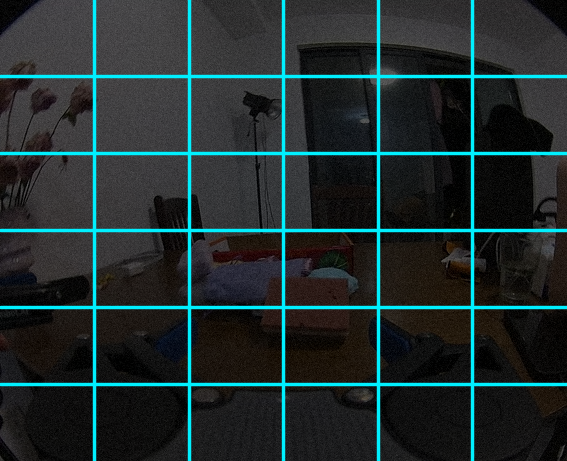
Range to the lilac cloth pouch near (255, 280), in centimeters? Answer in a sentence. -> The range from the camera to the lilac cloth pouch near (255, 280) is 36.3 cm.
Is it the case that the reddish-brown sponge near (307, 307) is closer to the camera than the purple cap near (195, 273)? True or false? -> true
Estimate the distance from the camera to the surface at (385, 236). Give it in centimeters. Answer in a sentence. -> The range from the camera to the surface at (385, 236) is 222.7 cm.
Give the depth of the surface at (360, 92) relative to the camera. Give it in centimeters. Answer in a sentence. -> The surface at (360, 92) appears at a camera distance of 194.2 cm.
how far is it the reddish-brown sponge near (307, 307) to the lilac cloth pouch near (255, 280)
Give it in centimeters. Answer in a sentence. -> The 3D distance between the reddish-brown sponge near (307, 307) and the lilac cloth pouch near (255, 280) comes to 9.6 cm.
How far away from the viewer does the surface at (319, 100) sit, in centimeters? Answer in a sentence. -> The range from the camera to the surface at (319, 100) is 201.7 cm.
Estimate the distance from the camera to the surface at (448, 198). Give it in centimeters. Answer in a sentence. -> The surface at (448, 198) lies at roughly 228.1 cm from the camera.
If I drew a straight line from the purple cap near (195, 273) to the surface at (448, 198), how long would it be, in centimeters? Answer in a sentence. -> The straight-line distance between the purple cap near (195, 273) and the surface at (448, 198) is 269.5 cm.
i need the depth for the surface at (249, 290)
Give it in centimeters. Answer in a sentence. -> The z-distance from the camera to the surface at (249, 290) is 35.6 cm.
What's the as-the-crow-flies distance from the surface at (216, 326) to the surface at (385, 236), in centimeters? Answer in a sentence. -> The 3D distance between the surface at (216, 326) and the surface at (385, 236) comes to 214.6 cm.
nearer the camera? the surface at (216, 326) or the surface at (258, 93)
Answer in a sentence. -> Looking at the surface at (216, 326) and the surface at (258, 93), the camera sits closer to the surface at (216, 326).
